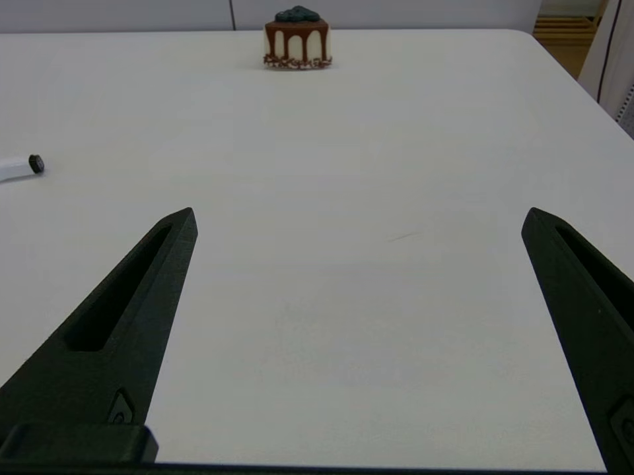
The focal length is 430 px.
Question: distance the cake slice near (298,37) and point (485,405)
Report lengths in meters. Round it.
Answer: 0.41 m.

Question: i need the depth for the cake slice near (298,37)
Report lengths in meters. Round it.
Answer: 0.46 m.

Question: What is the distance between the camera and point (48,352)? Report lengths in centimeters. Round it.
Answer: 8 cm.

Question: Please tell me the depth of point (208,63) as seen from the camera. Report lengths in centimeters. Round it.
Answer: 52 cm.

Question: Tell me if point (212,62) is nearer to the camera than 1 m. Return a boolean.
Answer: True

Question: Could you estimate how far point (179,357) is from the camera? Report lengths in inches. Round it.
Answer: 8 in.

